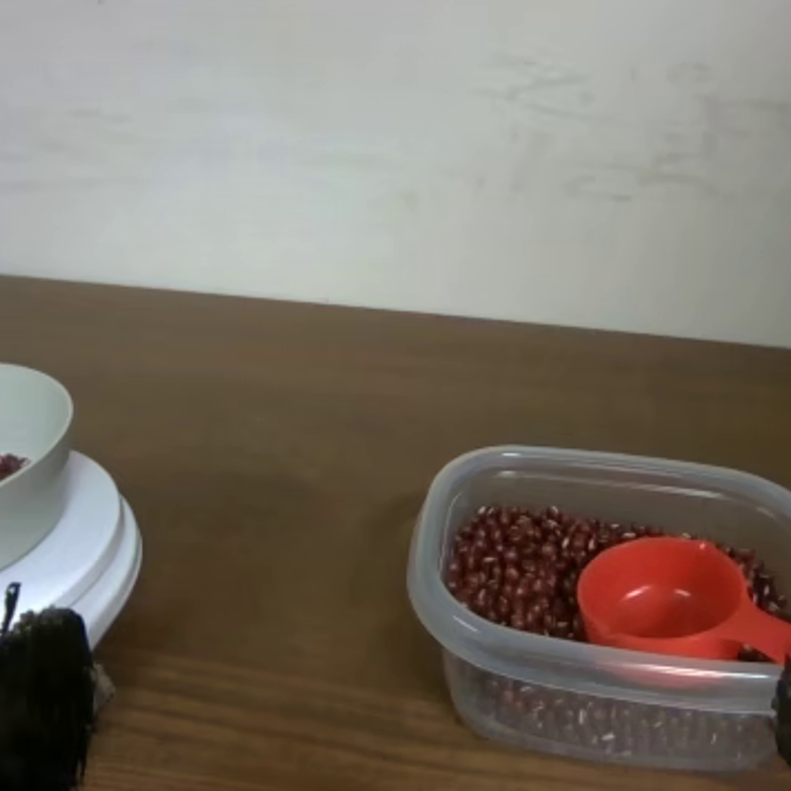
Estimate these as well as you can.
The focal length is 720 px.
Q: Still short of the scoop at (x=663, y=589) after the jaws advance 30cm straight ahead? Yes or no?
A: No
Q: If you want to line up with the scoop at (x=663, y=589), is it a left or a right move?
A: I'd say right.
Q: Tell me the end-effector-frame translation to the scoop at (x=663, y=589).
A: The gripper should go 8.4cm to the right, 11.8cm down and 15.4cm forward.
